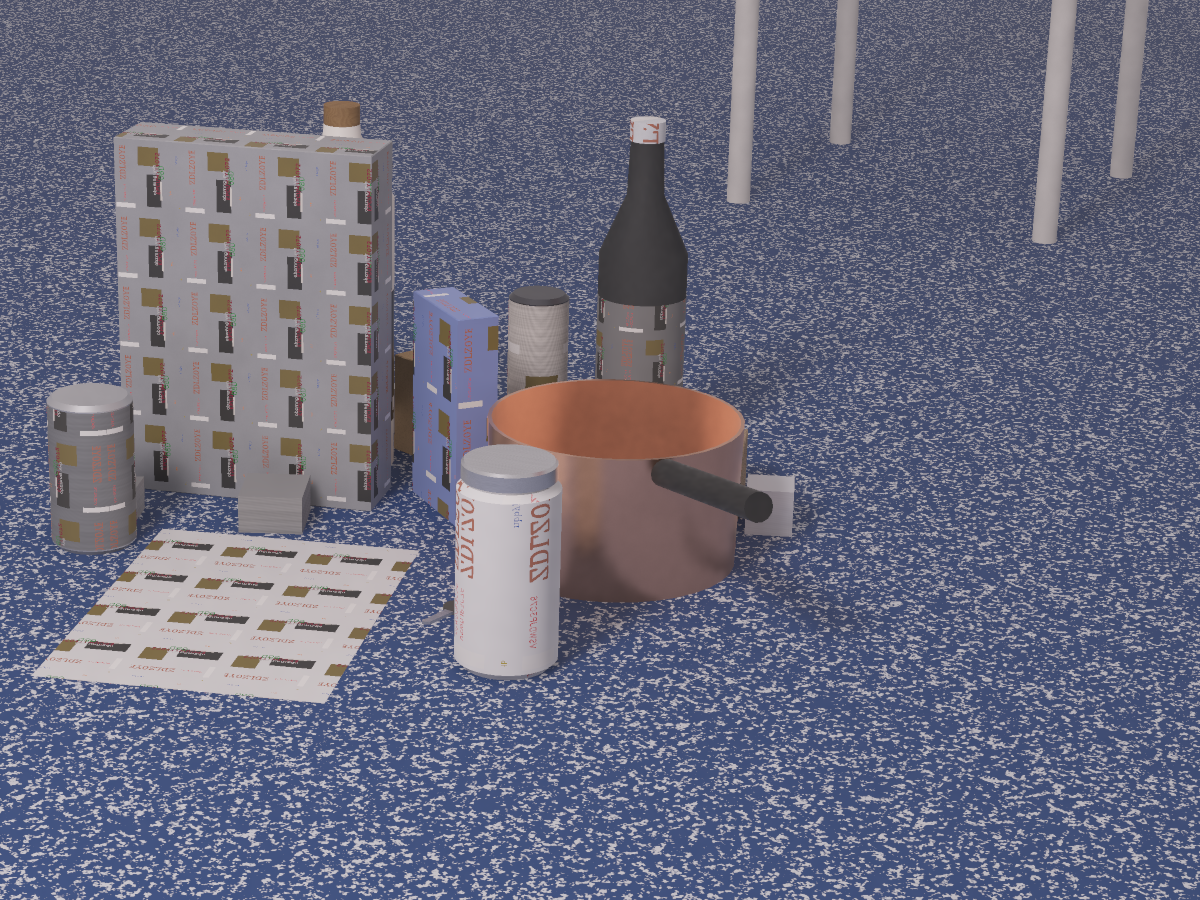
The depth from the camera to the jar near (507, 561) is 1.9 m.
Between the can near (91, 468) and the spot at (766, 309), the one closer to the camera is the can near (91, 468).
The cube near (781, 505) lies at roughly 2.2 m from the camera.
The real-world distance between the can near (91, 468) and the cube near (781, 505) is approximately 0.5 m.
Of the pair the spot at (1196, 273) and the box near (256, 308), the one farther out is the spot at (1196, 273).
